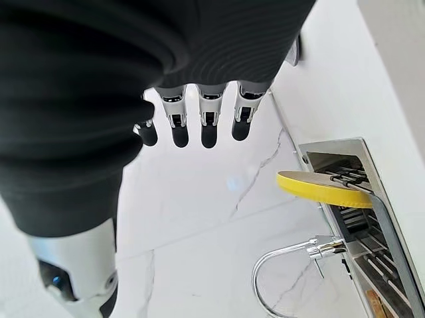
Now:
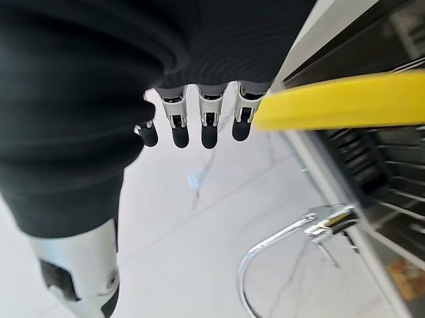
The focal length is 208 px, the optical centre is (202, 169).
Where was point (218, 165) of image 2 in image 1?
[255, 189]
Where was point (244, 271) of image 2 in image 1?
[259, 270]
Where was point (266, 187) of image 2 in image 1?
[288, 213]
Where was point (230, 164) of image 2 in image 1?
[264, 190]
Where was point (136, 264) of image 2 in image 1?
[185, 243]
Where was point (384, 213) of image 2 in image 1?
[362, 249]
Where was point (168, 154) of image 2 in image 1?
[222, 174]
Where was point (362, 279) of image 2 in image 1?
[353, 303]
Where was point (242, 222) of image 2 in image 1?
[265, 234]
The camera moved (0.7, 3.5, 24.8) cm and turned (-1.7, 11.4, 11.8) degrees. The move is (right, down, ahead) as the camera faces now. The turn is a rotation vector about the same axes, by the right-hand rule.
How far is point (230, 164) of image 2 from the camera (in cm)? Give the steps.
In image 1: (264, 190)
Lens distortion: small
Without the rotation = (264, 190) rotated by (1.7, -11.4, -11.8) degrees = (223, 175)
Disparity in y = 175 - 164 = 11 px
Pixels from centre = 175 - 169 = 6 px
Depth = (focal length · move down - pixels from centre · move ahead) / disparity = (208 · 3.5 - 6 · 24.8) / 11 = (728 - 148.8) / 11 = 579.2 / 11 = 52.7 cm
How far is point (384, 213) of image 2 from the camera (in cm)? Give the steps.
In image 1: (362, 249)
Lens distortion: small
Without the rotation = (362, 249) rotated by (1.7, -11.4, -11.8) degrees = (314, 207)
Disparity in x = 314 - 384 = -70 px
Pixels from centre = 314 - 202 = 112 px
Depth = (focal length · move right - pixels from centre · move ahead) / disparity = (208 · 0.7 - 112 · 24.8) / (-70) = (145.6 - 2777.6) / (-70) = -2632 / (-70) = 37.6 cm
